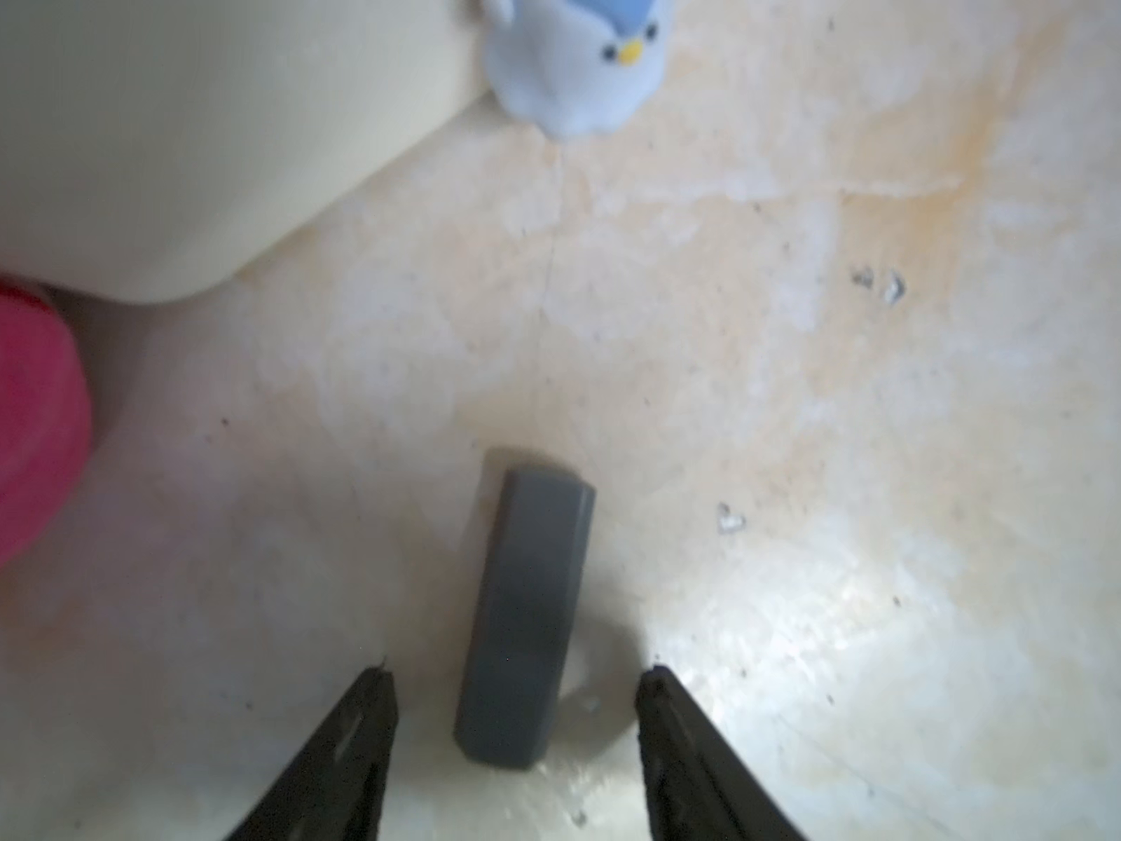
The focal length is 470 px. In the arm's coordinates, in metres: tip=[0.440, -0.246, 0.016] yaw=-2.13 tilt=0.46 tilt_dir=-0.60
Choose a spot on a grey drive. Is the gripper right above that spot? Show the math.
Grey drive: at (527, 619)
Where the gripper would land: (527, 688)
Offset right in the image ≈ 0.000 m
Offset up in the image ≈ 0.014 m
Image right, in the arm's axes = (cos(yaw), sin(yaw)) = (cos(-2.13), sin(-2.13)) = (-0.531, -0.848)
Image up, in the arm's axes = (-sin(yaw), cos(yaw)) = (0.848, -0.531)
Move = offset right × image right + offset up × image up = 0.000 × (-0.531, -0.848) + 0.014 × (0.848, -0.531) = (0.012, -0.007) m
Goal = tip + move = (0.440, -0.246) + (0.012, -0.007) = (0.452, -0.253) m
Length of the move = √(0.012² + (-0.007)²) = 0.014 m
Lined up (within 0.02 m)? 0.014 < 0.02, so yes
